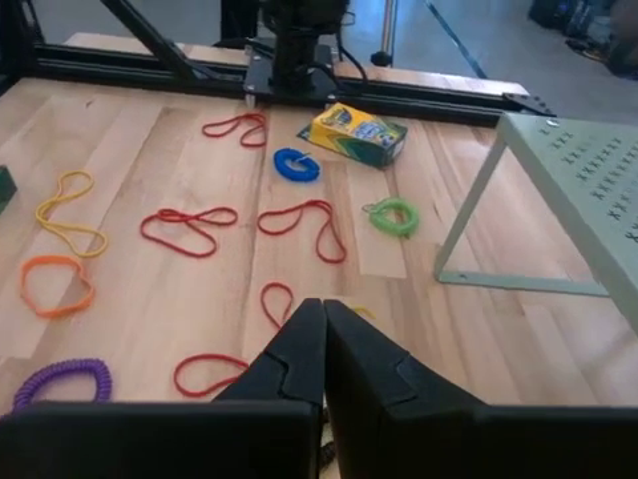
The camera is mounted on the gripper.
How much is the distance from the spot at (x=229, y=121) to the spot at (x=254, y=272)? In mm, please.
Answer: They're about 255 mm apart.
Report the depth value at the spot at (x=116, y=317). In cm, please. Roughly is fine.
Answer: 30 cm, roughly.
